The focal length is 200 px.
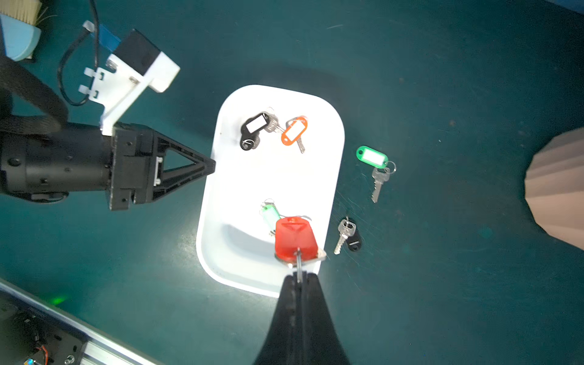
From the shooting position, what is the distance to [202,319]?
1.117 feet

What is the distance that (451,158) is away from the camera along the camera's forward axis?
0.309 meters

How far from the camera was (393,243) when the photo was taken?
1.041 feet

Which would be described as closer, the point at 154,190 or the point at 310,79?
the point at 154,190

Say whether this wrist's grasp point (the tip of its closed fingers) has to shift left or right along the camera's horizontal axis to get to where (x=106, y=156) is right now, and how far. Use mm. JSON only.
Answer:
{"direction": "left", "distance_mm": 160}

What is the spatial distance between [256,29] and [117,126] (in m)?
0.254

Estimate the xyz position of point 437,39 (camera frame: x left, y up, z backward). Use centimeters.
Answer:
(-22.2, 19.5, -30.8)

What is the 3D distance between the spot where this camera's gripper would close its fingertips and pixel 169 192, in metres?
0.180

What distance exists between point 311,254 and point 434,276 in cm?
31.5

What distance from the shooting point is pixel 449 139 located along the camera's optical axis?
309mm

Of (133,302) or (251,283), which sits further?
(133,302)

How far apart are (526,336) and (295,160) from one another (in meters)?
0.426

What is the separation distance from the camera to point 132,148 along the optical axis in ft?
0.587

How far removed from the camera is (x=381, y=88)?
1.033ft

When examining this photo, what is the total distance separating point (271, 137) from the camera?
32.2 cm

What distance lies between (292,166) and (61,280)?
17.50 inches

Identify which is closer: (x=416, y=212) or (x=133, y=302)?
(x=416, y=212)

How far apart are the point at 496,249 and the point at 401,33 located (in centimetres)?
33.8

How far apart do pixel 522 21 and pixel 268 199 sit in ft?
1.473

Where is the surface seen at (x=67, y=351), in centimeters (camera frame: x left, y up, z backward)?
(37.9, -27.5, -34.8)

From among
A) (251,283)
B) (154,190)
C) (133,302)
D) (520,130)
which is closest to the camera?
(154,190)

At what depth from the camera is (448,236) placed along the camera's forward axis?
311 mm

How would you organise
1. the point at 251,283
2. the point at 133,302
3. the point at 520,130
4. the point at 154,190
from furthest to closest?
the point at 133,302
the point at 520,130
the point at 251,283
the point at 154,190

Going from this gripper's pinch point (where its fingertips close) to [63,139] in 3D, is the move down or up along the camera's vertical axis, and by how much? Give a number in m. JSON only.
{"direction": "up", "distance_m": 0.079}

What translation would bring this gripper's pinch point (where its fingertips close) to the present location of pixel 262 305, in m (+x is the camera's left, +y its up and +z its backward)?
(0.046, -0.143, -0.238)

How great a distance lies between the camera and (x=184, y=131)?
338 mm

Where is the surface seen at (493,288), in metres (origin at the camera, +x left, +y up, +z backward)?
(-0.307, -0.156, -0.308)
